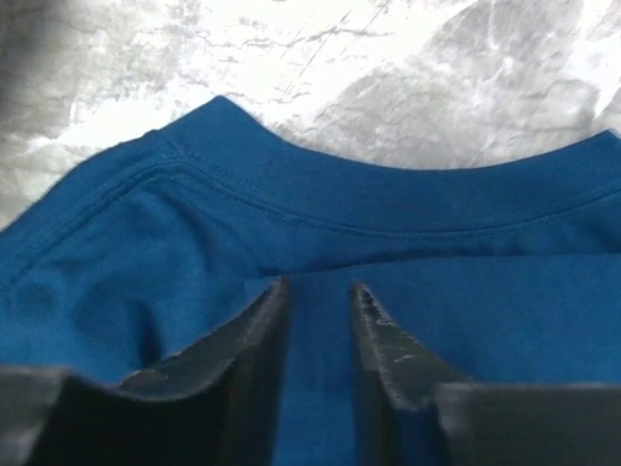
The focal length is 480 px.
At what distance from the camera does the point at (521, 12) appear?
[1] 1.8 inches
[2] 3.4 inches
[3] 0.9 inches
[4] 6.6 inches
4

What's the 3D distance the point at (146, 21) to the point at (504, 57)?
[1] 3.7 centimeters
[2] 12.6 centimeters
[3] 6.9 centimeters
2

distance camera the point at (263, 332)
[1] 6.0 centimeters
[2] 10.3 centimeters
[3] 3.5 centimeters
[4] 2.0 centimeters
2

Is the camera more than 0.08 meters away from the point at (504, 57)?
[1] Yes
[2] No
1

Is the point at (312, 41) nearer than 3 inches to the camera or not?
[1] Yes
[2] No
2

